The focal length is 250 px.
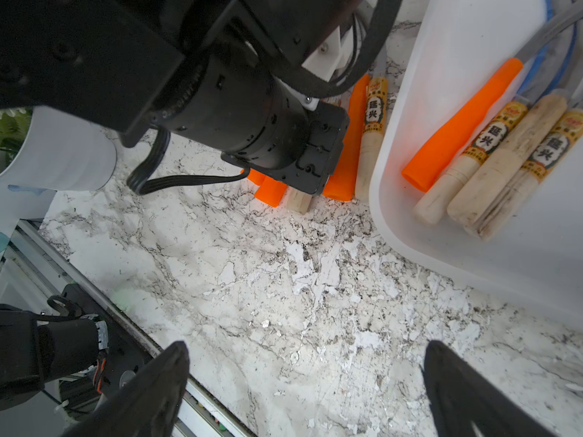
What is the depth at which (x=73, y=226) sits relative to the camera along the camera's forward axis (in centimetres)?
43.4

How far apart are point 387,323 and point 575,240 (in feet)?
0.563

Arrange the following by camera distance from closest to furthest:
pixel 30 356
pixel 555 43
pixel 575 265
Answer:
pixel 575 265
pixel 555 43
pixel 30 356

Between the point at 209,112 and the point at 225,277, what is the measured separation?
23.7cm

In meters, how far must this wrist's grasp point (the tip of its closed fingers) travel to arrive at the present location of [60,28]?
0.119

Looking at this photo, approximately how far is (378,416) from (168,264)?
11.92 inches

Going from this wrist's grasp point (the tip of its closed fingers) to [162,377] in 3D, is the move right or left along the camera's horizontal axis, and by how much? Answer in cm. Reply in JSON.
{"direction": "left", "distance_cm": 4.6}

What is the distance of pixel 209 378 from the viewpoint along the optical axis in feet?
0.980

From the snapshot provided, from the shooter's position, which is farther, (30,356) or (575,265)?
(30,356)

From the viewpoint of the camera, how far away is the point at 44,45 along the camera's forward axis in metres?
0.065

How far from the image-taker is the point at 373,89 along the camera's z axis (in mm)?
269

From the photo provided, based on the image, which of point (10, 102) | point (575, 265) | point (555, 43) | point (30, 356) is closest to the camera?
point (10, 102)

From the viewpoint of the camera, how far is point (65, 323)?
321 millimetres

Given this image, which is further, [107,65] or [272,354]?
[272,354]

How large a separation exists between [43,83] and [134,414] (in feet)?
0.293

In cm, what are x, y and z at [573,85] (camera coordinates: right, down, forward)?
(25.4, -11.1, 21.0)

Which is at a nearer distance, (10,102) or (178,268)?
(10,102)

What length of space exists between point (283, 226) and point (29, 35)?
24.7 cm

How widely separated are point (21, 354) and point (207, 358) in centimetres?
18.1

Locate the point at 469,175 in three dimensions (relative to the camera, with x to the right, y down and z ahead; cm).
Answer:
(16.1, -3.6, 21.6)

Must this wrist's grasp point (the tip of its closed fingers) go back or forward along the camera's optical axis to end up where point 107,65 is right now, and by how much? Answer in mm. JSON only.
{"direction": "back", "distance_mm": 21}

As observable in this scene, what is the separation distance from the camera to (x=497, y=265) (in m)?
0.217

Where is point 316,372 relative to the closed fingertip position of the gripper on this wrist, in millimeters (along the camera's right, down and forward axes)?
(23, 100, 161)

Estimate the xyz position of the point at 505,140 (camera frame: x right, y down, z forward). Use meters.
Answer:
(0.188, -0.064, 0.208)

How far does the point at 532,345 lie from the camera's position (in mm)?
201

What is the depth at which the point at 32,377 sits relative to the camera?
263 mm

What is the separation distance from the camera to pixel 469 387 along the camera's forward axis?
0.071 meters
